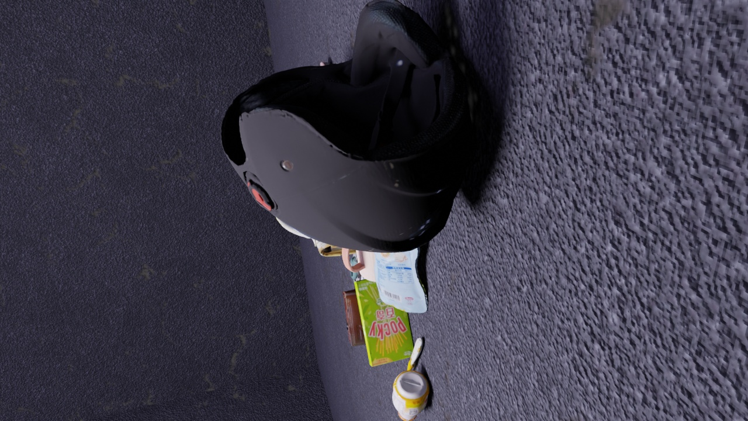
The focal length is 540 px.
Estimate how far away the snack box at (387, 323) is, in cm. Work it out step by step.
Edge pixels: (366, 280), (382, 364)
True size ≈ 15.7 cm
Size in the image = √((382 - 366)² + (364 - 280)²) = 86 px
Depth = focal length × true size / size in the image = 540 × 15.7 / 86 = 98.6 cm
